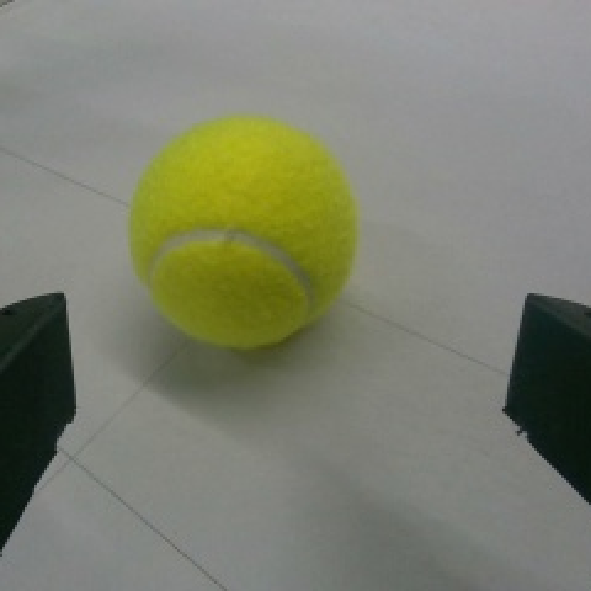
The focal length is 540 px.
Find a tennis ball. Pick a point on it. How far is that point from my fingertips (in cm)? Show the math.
Where the fingertips would meet: at (282, 326), depth: about 11.2 cm
Tennis ball: at (242, 215), depth: about 13.0 cm
Forward = object depth - fingertip depth = 13.0 - 11.2 = 1.8 cm
Right of the fingertips: about -0.8 cm
Down from the fingertips: about -2.6 cm
Distance = sqrt(forward^2 + right^2 + down^2) = sqrt(1.8^2 + (-0.8)^2 + (-2.6)^2) = 3.3 cm
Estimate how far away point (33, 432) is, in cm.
8.1
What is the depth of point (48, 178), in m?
0.257
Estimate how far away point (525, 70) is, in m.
0.275
